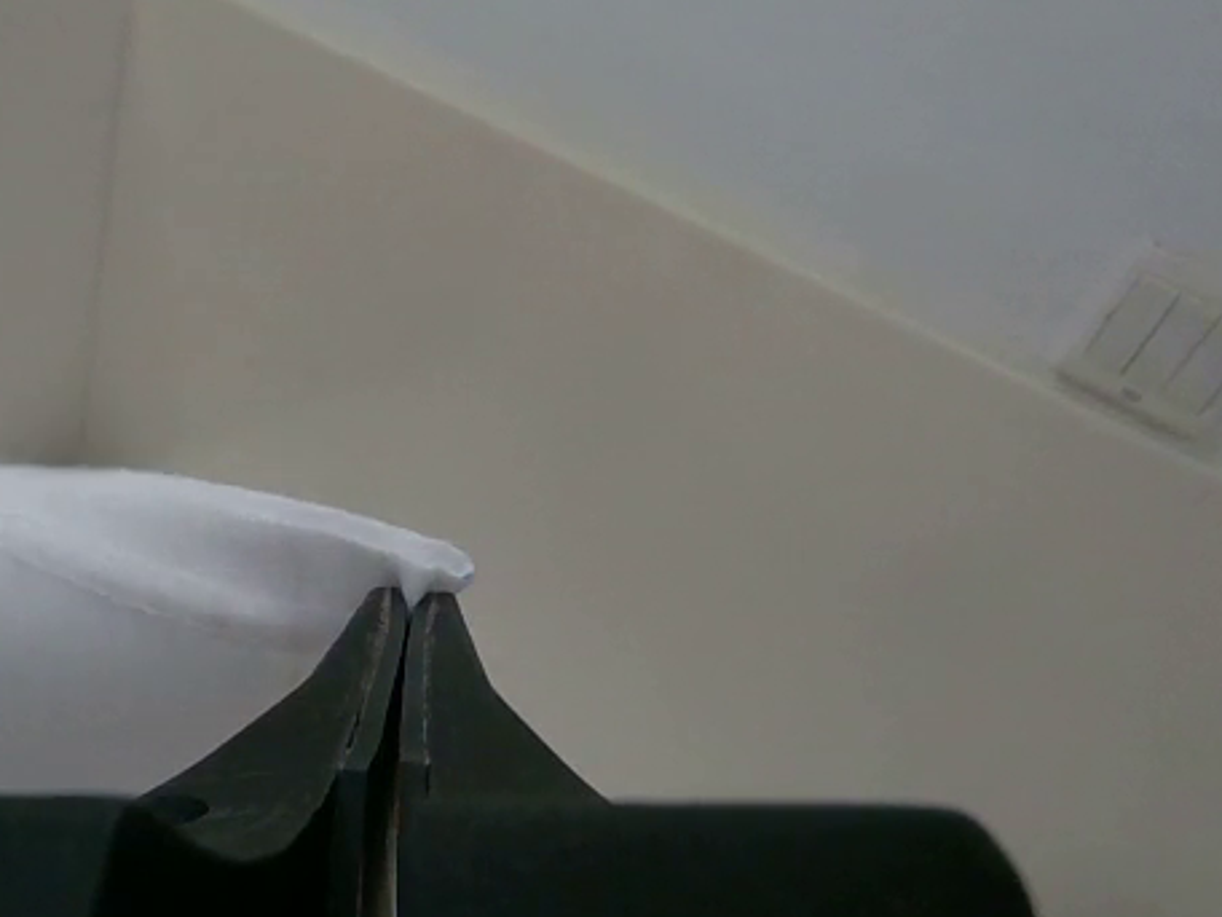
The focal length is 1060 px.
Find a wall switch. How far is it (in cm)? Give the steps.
Location: (1172, 352)
Edge pixels: (1128, 412), (1209, 292)
Size in pixels = sqrt((1209 - 1128)^2 + (412 - 292)^2) = 145 px
Physical size ≈ 7.5 cm
Distance = focal length * physical size / size in pixels = 1060 * 7.5 / 145 = 54.8 cm
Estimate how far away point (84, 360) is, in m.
1.15
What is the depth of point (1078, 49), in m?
0.56
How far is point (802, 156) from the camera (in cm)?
66.2
